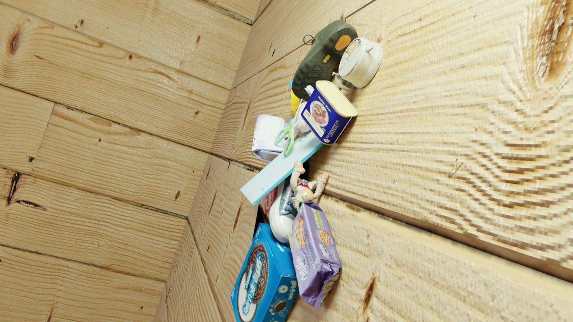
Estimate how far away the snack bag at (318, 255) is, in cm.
80.0
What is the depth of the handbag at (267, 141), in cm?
118.8
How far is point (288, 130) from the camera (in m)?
1.061
